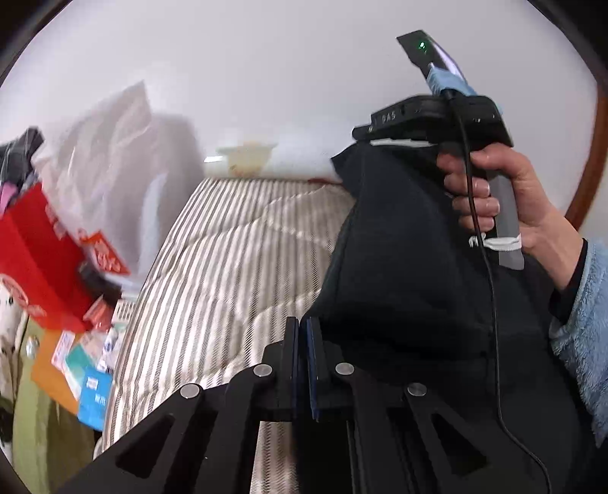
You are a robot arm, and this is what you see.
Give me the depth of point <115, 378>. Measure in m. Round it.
Maybe 0.11 meters.
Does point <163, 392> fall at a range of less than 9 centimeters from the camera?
No
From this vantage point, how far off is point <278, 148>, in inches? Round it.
Depth: 11 inches.
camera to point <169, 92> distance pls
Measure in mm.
Roughly 229 millimeters from the viewpoint.
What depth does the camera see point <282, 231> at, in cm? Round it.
That's 23 centimeters.
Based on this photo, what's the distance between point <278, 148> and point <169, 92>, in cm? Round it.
They're about 19 centimeters apart.
